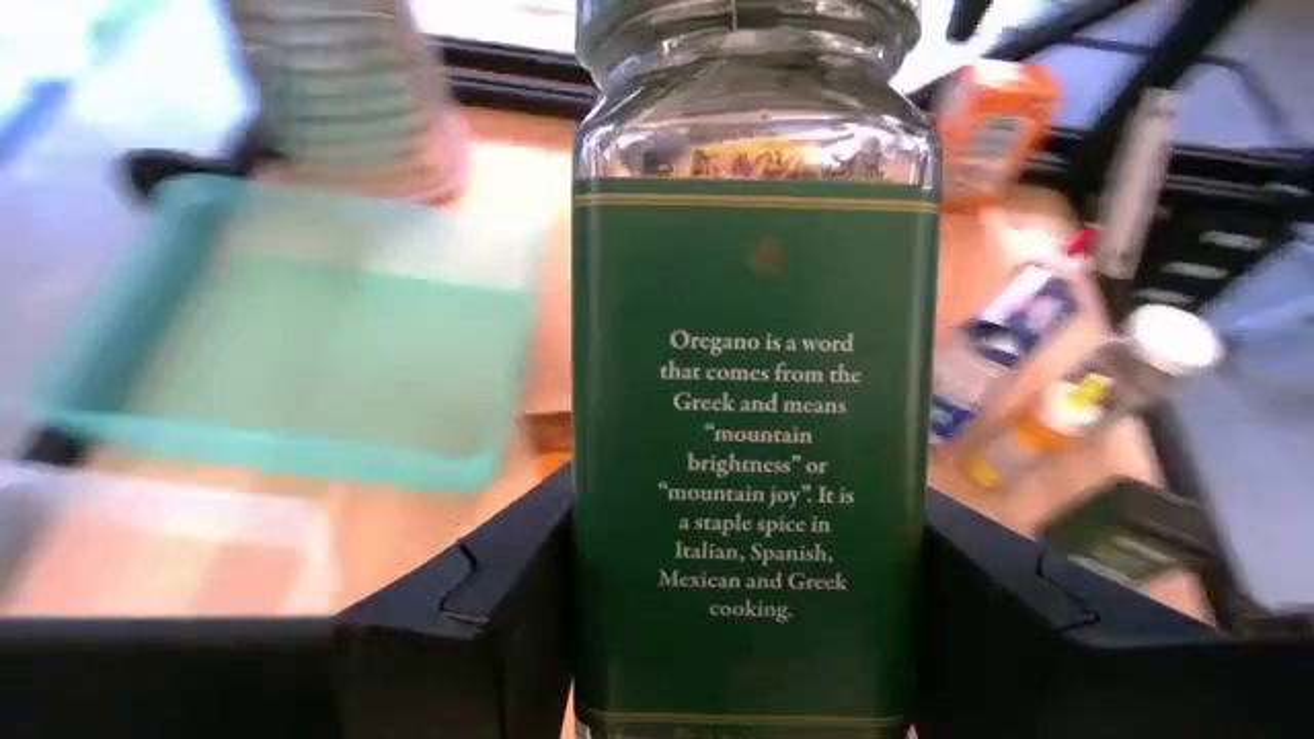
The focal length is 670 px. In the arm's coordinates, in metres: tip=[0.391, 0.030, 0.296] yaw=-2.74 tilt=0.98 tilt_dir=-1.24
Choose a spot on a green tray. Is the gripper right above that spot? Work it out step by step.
Green tray: at (308, 327)
Spot straight below the gripper: (724, 492)
Error right in the image ≈ -0.234 m
Error up in the image ≈ 0.254 m
Image right, in the arm's axes = (cos(yaw), sin(yaw)) = (cos(-2.74), sin(-2.74)) = (-0.920, -0.391)
Image up, in the arm's axes = (-sin(yaw), cos(yaw)) = (0.391, -0.920)
Move = error right × image right + error up × image up = -0.234 × (-0.920, -0.391) + 0.254 × (0.391, -0.920) = (0.315, -0.142) m
Target = tip + move = (0.391, 0.030) + (0.315, -0.142) = (0.706, -0.112) m
Length of the move = √(0.315² + (-0.142)²) = 0.346 m
Lined up (within 0.02 m)? 0.346 ≥ 0.02, so no
